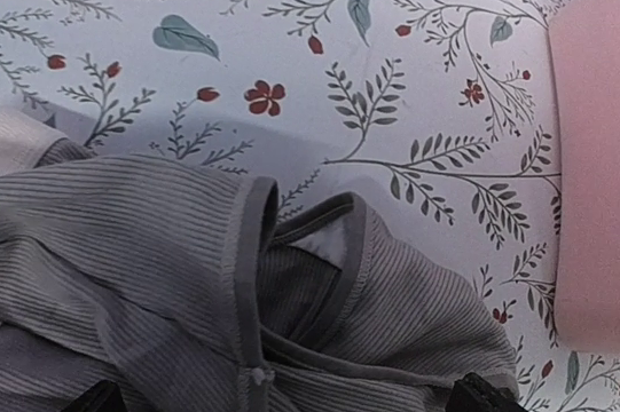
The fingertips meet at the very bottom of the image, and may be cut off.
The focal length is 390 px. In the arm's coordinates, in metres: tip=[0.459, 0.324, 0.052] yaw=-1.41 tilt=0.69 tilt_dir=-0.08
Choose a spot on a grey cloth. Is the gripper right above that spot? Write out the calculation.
Grey cloth: at (297, 349)
Going straight down, the gripper lands at: (284, 398)
Offset right in the picture ~ 0.004 m
Offset up in the picture ~ 0.014 m
Picture right, in the arm's axes = (cos(yaw), sin(yaw)) = (cos(-1.41), sin(-1.41)) = (0.160, -0.987)
Picture up, in the arm's axes = (-sin(yaw), cos(yaw)) = (0.987, 0.160)
Move = offset right * picture right + offset up * picture up = 0.004 * (0.160, -0.987) + 0.014 * (0.987, 0.160) = (0.014, -0.002) m
New position = tip + move = (0.459, 0.324) + (0.014, -0.002) = (0.473, 0.322) m
Length of the move = sqrt(0.014**2 + (-0.002)**2) = 0.014 m
Lined up (within 0.02 m)? 0.014 < 0.02, so yes
